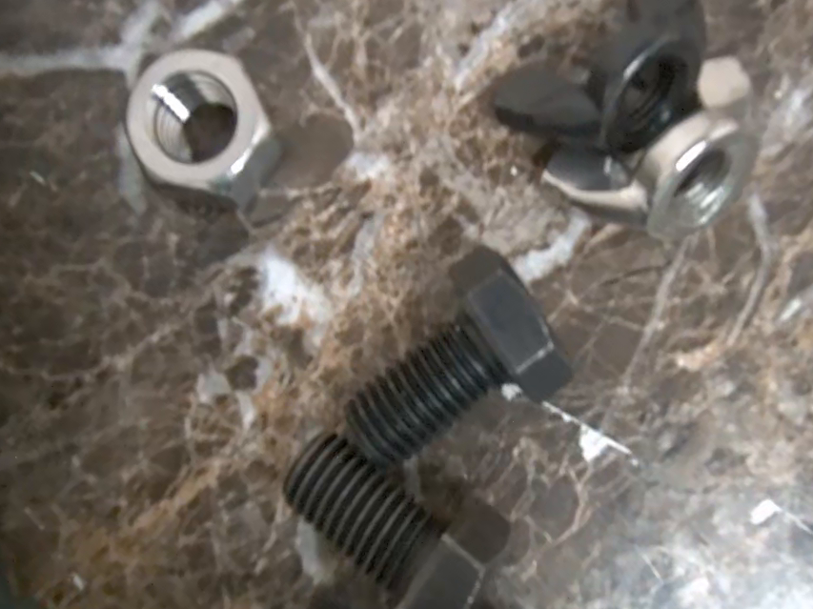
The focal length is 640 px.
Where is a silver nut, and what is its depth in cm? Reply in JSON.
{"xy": [199, 128], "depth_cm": 10.7}
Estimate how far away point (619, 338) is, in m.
0.113
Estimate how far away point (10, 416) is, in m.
0.109
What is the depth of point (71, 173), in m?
0.112
